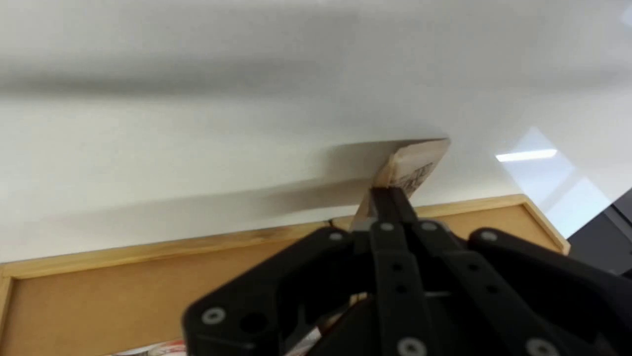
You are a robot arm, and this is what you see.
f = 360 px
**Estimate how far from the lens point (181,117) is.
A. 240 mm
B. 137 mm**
B

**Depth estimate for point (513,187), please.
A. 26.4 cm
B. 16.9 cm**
A

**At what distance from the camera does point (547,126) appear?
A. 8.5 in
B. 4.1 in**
A

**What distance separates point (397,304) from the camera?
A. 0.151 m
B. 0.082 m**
B

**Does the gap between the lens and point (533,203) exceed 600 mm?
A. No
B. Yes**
A

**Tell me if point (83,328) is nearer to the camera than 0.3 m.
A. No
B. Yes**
B

